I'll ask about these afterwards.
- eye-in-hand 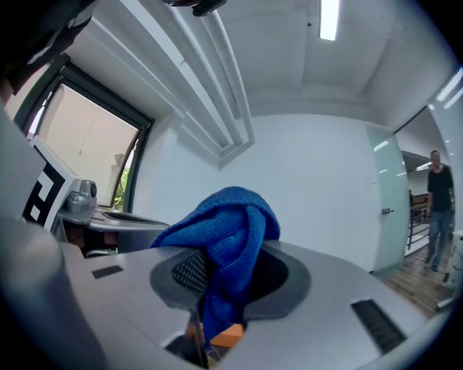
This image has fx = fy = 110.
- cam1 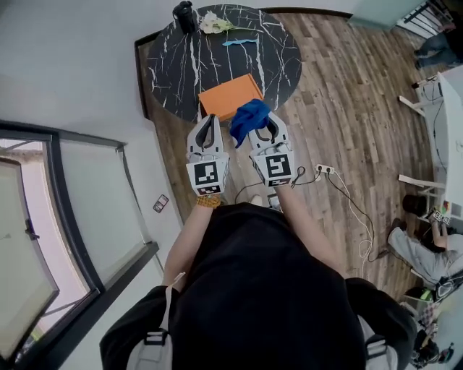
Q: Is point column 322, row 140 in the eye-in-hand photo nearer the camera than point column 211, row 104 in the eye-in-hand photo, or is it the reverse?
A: Pretty sure it's point column 211, row 104 in the eye-in-hand photo.
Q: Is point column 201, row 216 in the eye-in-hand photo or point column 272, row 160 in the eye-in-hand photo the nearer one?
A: That would be point column 201, row 216 in the eye-in-hand photo.
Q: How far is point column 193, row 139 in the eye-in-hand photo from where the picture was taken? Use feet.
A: 3.6 ft from the camera.
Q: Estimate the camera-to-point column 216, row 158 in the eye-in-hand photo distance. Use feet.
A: The camera is 5.3 ft from point column 216, row 158 in the eye-in-hand photo.
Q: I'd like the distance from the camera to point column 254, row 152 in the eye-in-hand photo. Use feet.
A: Depth: 5.1 ft.
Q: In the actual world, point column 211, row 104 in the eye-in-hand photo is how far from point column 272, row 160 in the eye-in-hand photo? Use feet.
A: My estimate is 3.4 ft.
